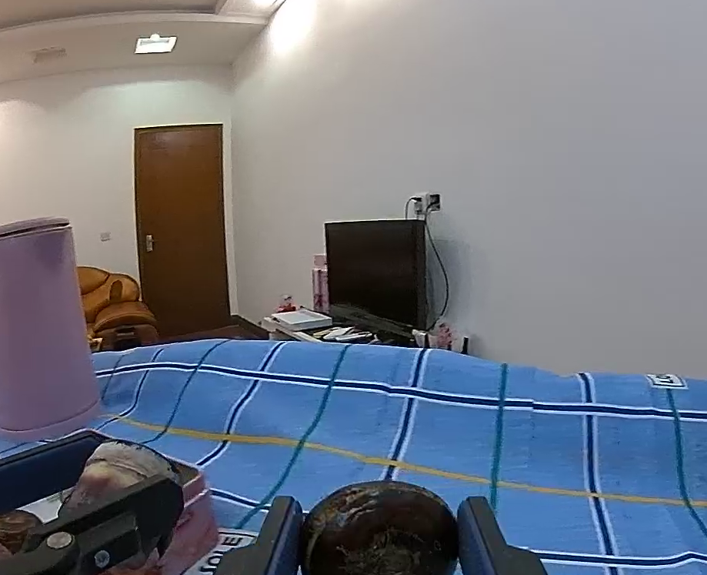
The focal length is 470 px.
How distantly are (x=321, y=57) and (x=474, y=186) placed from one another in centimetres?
158.1

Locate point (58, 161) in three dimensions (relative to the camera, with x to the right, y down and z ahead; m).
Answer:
(-2.679, -1.302, 3.652)

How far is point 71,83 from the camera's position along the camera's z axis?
3.630 m

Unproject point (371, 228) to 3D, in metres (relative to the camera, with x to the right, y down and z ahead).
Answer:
(0.080, -0.261, 2.091)

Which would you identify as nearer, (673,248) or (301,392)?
(301,392)

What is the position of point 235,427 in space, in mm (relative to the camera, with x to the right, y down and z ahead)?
(-106, 120, 395)

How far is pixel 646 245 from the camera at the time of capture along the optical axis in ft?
3.705

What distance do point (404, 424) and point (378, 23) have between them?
231.4cm

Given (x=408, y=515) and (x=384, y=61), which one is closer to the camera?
(x=408, y=515)

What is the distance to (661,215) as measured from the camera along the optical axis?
1081 millimetres

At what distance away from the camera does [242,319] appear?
4416 millimetres

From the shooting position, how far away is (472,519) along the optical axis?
0.314 ft

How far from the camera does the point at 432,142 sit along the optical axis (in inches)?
74.59

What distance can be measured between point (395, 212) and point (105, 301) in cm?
256.0

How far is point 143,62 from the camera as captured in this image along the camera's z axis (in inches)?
154.28

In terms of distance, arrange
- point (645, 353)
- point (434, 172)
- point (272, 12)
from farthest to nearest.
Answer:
point (272, 12) > point (434, 172) > point (645, 353)

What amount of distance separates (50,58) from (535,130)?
4.031 metres

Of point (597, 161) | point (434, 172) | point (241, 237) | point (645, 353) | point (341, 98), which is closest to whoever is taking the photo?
point (645, 353)

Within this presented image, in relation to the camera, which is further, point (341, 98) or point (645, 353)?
point (341, 98)

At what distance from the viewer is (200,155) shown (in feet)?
14.141

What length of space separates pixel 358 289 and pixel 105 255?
2.877m

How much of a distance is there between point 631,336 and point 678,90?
72.8 centimetres

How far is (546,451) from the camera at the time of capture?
0.325 meters
